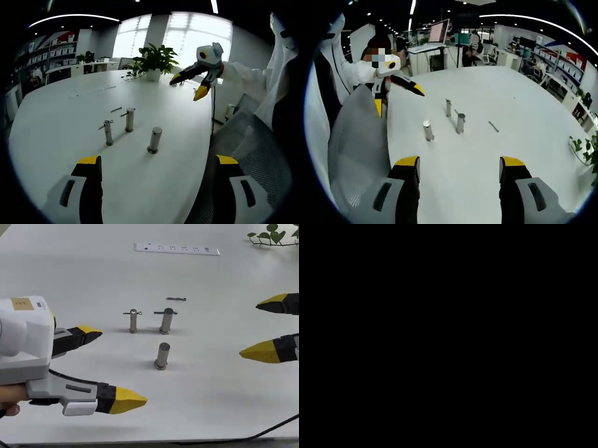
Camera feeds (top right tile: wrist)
How far away from the viewer does the loose cotter pin at <493, 127> sit?
Around 311 mm.
Of pixel <518, 152> and pixel <484, 110>, which one is farther from the camera?
Pixel <484, 110>.
Is it pixel <406, 130> or pixel <493, 168> that's closer to the camera?
Pixel <493, 168>.
